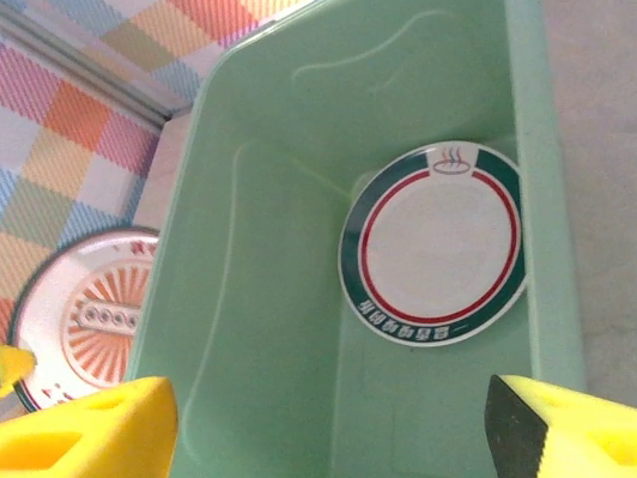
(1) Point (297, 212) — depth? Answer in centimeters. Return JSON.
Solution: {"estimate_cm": 41.1}
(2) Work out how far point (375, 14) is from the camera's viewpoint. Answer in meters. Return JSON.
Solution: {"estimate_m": 0.308}
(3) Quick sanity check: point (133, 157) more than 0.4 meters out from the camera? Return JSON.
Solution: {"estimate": true}
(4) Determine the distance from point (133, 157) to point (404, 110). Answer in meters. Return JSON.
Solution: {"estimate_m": 0.608}
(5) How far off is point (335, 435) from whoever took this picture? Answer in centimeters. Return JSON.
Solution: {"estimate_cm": 39.8}
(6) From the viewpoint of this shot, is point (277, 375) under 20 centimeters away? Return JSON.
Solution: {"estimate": false}
